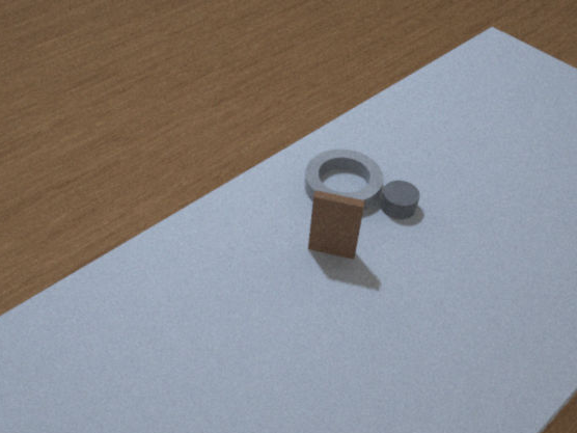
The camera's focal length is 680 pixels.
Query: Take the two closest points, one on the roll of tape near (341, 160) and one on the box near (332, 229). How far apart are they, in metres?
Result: ~0.066 m.
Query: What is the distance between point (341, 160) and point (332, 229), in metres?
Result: ~0.177 m.
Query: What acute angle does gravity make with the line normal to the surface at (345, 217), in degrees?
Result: ~90°.
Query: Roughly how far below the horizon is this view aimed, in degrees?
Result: ~46°.
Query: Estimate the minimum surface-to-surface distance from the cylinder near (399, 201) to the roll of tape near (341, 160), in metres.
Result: ~0.005 m.
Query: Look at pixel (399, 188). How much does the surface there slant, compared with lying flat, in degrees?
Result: ~0°.
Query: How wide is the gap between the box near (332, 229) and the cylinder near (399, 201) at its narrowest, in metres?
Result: ~0.088 m.
